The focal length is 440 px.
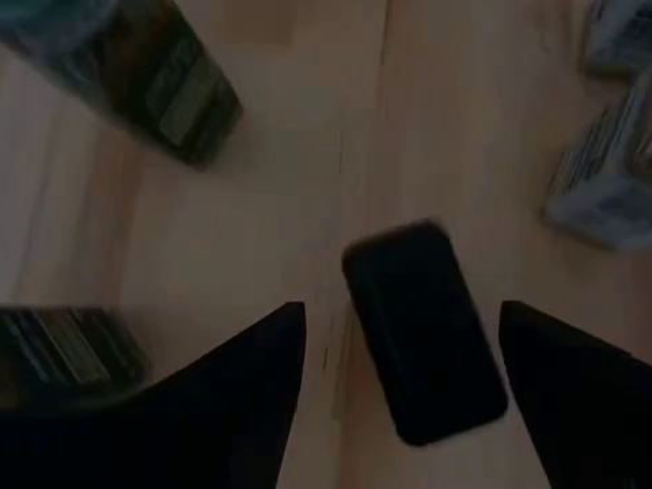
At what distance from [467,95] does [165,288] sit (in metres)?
0.171

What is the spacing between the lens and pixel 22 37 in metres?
0.124

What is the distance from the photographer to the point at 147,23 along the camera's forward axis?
0.467 ft

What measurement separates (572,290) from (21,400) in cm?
20.6

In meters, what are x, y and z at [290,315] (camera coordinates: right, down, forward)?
(-0.008, 0.015, 0.097)

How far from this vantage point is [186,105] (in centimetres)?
17.8

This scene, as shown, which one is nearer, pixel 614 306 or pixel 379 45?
pixel 614 306

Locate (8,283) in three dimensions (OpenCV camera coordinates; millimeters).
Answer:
(-152, 19, 225)

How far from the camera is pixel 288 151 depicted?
0.216m

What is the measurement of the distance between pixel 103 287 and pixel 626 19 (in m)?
0.257

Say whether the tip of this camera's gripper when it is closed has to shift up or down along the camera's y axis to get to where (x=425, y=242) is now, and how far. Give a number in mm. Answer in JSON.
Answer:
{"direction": "up", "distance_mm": 21}

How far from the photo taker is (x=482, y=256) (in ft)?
0.639

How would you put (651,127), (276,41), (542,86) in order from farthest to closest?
(276,41) → (542,86) → (651,127)

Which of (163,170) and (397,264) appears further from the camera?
(163,170)

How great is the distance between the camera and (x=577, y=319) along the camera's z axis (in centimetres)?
18.4

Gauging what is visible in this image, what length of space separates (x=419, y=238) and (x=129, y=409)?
82 mm

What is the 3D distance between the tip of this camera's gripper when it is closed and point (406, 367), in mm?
13

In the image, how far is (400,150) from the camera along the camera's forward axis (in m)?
0.208

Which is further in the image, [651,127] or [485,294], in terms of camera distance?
[485,294]

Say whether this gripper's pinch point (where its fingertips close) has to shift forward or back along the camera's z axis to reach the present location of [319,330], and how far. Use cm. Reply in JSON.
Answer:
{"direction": "forward", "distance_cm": 9.2}

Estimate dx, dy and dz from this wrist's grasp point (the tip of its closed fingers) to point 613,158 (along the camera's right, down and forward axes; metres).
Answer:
(0.070, -0.047, 0.022)

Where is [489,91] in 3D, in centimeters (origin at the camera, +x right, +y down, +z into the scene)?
(7.9, -7.4, 20.6)

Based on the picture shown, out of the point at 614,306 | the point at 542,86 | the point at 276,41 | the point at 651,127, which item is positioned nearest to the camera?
the point at 651,127

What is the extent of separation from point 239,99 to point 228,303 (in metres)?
0.100

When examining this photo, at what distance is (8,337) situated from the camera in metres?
0.147

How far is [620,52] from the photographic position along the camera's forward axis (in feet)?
0.597

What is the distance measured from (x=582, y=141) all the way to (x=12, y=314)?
8.67 inches
